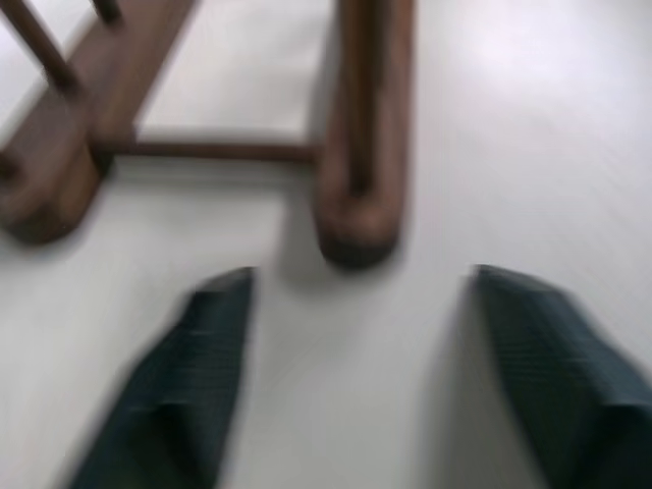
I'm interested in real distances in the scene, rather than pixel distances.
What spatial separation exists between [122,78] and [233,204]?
0.208 feet

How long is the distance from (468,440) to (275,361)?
44 mm

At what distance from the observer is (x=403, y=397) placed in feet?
0.287

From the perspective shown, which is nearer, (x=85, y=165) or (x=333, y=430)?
(x=333, y=430)

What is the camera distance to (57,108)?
0.411ft

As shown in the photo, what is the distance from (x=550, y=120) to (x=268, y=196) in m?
0.091

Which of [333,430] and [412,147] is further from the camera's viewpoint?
[412,147]

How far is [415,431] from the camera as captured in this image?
8.4 cm

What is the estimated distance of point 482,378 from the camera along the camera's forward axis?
8.8 cm

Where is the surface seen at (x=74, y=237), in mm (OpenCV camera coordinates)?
(-70, -3, 112)

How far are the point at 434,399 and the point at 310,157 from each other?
70mm

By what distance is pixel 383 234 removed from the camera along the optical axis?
100mm

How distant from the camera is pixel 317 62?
14.4 cm

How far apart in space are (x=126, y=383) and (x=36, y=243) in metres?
0.072

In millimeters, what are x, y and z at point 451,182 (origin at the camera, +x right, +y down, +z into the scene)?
(35, -18, 113)

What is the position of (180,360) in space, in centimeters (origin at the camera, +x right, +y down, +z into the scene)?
(-2.4, 1.9, 6.6)

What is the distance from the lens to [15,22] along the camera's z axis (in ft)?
0.376

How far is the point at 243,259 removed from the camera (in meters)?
0.106

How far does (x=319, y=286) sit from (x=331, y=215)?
0.018 metres

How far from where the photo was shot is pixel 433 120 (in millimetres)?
125
